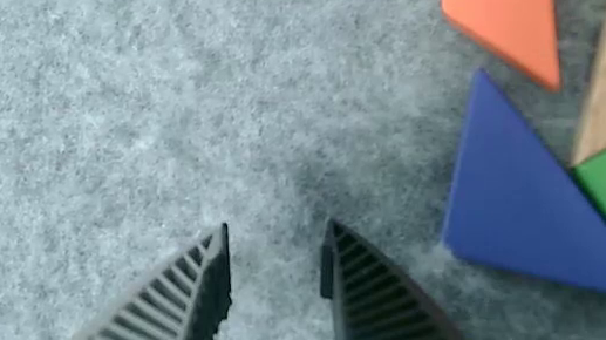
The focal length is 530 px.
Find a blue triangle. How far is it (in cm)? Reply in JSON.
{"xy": [521, 217], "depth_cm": 12.2}
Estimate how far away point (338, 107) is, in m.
0.148
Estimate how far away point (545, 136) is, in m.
0.128
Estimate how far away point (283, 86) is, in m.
0.155
